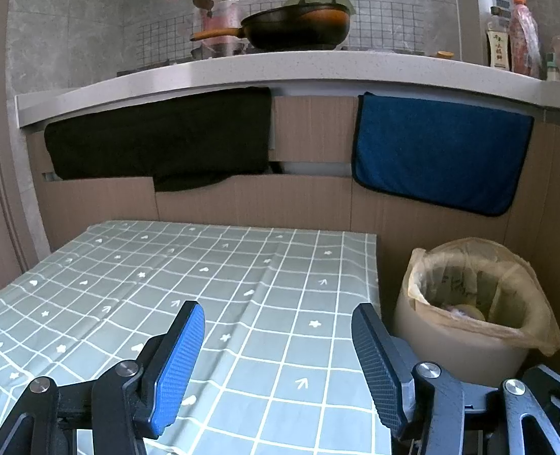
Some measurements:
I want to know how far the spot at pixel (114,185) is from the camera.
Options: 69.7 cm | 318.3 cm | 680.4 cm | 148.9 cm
69.7 cm
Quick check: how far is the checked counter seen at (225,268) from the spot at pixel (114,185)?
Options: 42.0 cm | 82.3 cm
42.0 cm
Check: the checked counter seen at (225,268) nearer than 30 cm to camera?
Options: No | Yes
No
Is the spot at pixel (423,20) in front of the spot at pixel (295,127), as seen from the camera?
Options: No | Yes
No
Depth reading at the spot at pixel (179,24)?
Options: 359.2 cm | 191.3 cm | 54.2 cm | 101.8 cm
101.8 cm
